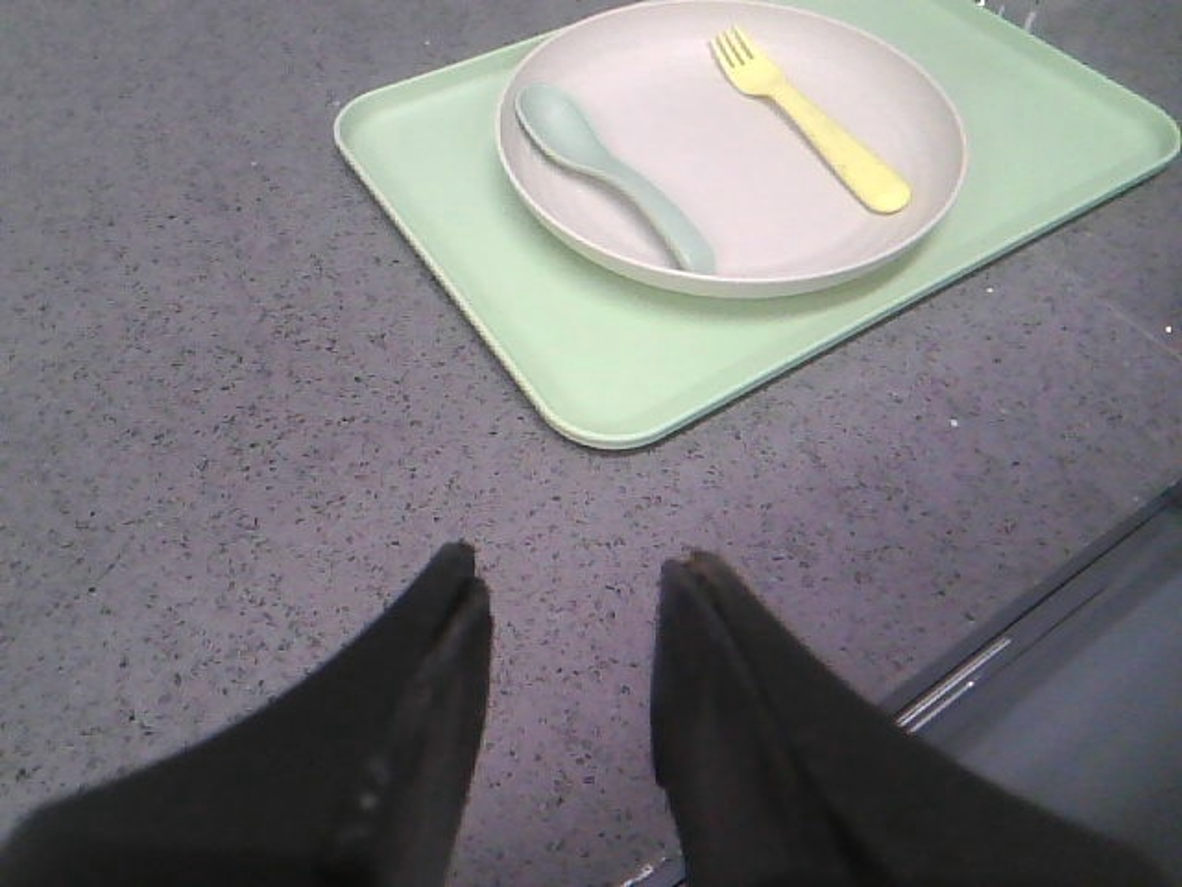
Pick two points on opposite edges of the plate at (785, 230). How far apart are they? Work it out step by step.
Physical span ~ 21.9 cm
Opposite edges: (497, 149), (966, 149)
Span in pixels = 966 - 497 = 469 px
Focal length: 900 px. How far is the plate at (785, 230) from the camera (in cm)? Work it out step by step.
Depth = focal length * physical span / span in pixels = 900 * 21.9 / 469 = 42.0 cm
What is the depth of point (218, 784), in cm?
6.5
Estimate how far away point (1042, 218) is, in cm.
43.4
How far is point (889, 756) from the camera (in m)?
0.074
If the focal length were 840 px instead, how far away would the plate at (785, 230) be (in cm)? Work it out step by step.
Depth = focal length * physical span / span in pixels = 840 * 21.9 / 469 = 39.2 cm
